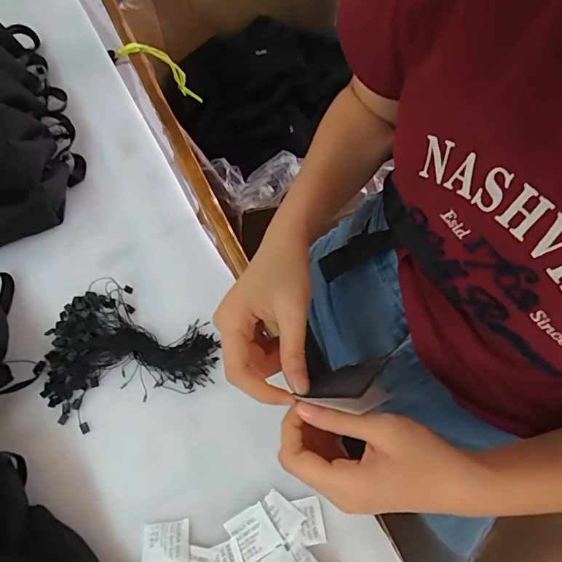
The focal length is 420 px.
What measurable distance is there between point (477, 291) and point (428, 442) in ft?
0.35

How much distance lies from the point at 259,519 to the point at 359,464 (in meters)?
0.17

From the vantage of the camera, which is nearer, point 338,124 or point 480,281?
point 480,281

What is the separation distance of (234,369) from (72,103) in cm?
43.7

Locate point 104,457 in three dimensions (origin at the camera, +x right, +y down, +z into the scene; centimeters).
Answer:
(-17.0, 17.0, 40.9)

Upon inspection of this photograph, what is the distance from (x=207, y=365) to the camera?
0.44 metres

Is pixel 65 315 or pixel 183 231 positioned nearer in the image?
pixel 65 315

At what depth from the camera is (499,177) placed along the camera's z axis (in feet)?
0.84

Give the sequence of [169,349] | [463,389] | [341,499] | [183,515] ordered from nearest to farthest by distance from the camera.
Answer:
[341,499], [463,389], [183,515], [169,349]

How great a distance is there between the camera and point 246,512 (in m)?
0.39

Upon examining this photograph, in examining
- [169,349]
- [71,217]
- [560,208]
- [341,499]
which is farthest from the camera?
[71,217]

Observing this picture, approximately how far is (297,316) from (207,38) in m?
0.96

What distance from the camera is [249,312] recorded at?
0.979ft

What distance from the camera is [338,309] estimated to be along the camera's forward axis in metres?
0.45

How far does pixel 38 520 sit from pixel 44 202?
0.31 metres

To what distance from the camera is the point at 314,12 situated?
1116mm

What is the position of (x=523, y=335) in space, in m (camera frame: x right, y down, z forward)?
(0.162, 0.037, 0.284)

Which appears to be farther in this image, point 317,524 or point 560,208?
point 317,524

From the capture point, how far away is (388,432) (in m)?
0.27

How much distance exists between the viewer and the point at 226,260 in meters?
0.49

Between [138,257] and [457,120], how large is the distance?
36.1 centimetres

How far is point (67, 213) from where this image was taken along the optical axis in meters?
0.49

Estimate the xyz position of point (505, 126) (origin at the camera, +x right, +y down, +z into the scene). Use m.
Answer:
(0.127, -0.088, 0.240)
